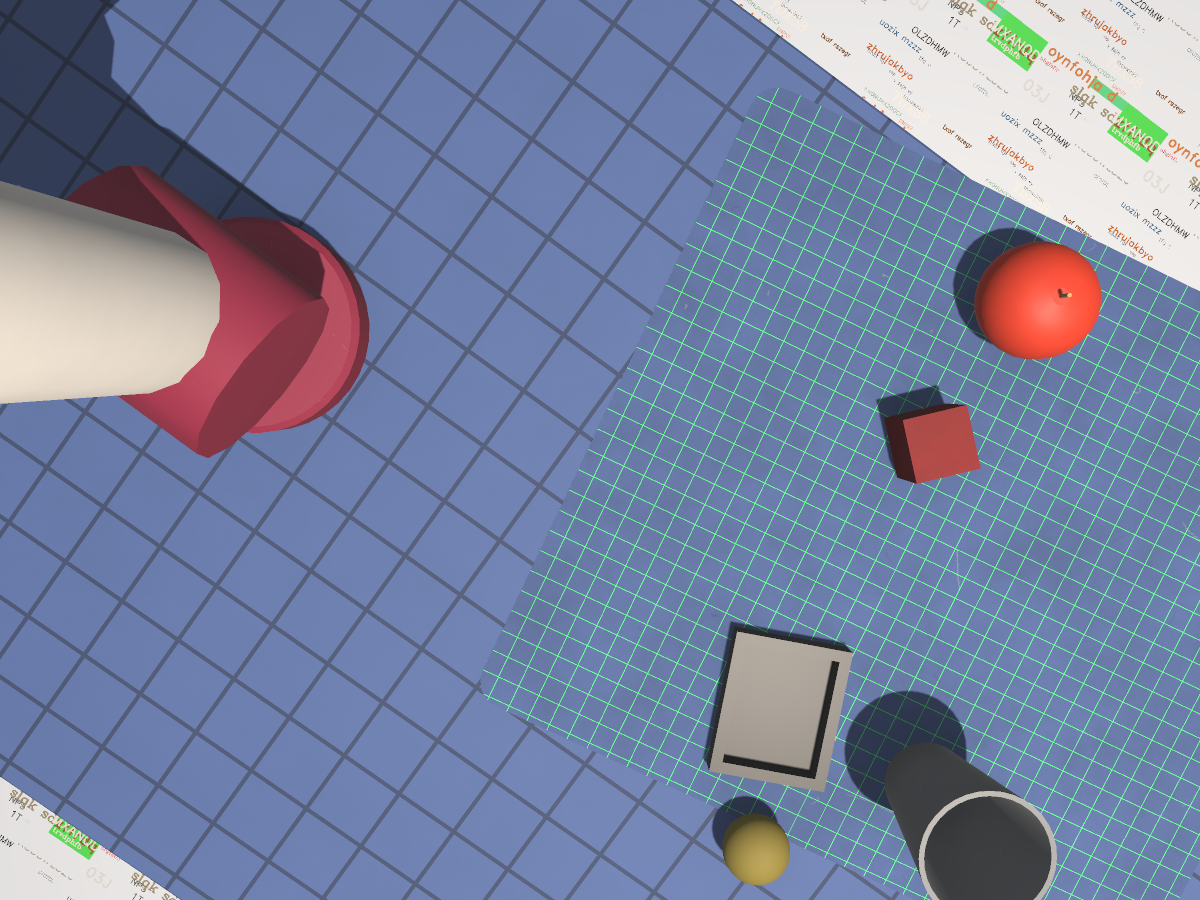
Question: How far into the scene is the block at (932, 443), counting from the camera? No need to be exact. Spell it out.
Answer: sixty-one centimetres

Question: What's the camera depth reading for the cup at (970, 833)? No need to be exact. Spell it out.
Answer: sixty-four centimetres

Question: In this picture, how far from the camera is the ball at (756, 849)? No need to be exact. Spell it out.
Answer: sixty-three centimetres

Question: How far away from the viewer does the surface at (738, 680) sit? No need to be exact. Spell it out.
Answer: sixty-five centimetres

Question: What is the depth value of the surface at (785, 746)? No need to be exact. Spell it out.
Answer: sixty-six centimetres

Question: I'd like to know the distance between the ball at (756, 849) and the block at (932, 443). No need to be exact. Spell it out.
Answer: twenty-seven centimetres

